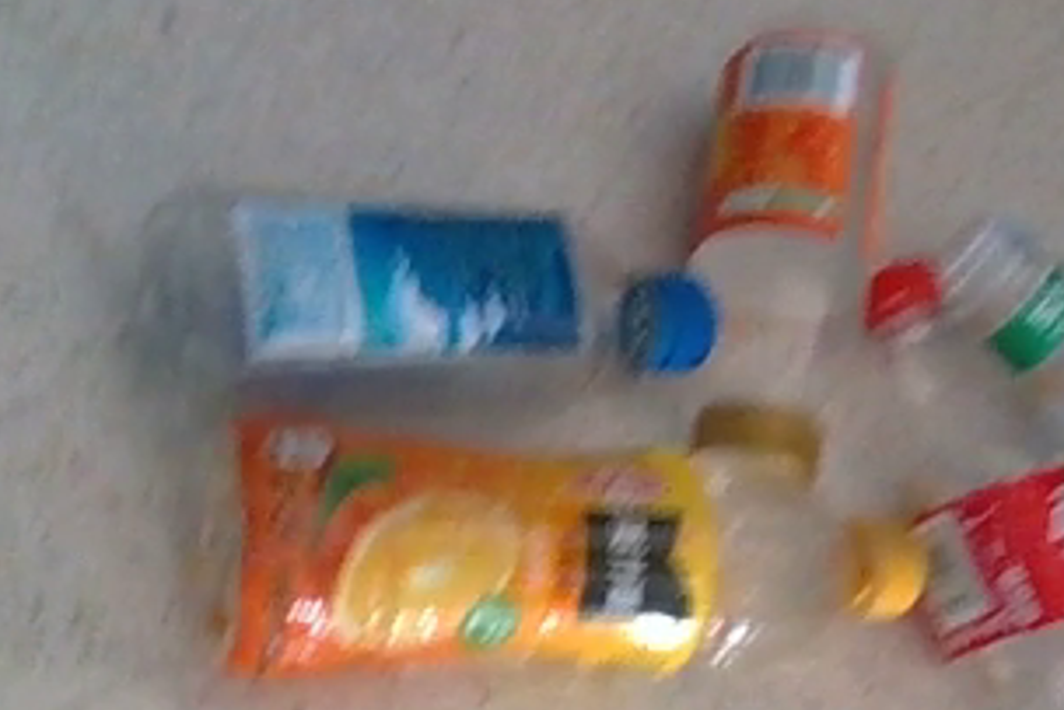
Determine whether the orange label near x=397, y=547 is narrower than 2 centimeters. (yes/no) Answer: no
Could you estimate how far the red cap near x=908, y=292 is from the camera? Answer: 44.9 centimeters
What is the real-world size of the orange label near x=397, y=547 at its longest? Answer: 11.9 centimeters
